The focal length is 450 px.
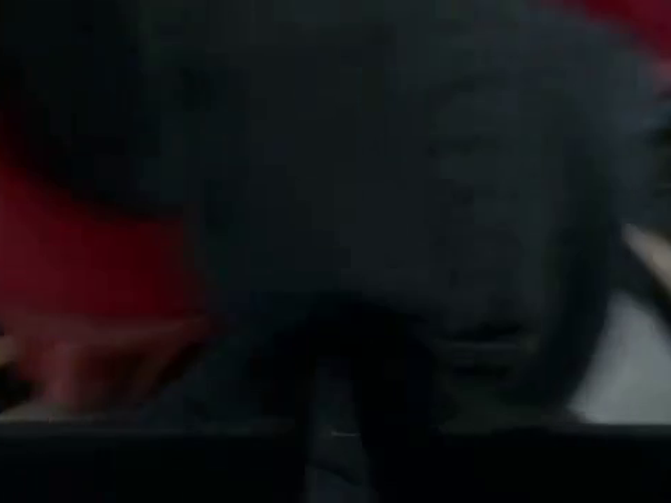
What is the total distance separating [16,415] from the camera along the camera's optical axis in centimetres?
23.7

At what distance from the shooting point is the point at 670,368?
61.4 centimetres

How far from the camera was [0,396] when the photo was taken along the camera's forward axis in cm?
23.7

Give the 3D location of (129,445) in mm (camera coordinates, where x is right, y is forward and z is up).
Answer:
(-16, 34, -15)

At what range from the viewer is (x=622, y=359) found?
22.57 inches

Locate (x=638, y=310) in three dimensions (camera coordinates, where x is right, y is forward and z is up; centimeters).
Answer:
(41.6, 65.5, -8.2)

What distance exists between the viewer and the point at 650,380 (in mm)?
577

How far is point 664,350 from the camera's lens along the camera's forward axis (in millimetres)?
630

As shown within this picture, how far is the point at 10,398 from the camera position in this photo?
0.786 ft

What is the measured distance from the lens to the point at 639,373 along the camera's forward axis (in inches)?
22.55

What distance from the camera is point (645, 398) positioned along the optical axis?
55.1cm
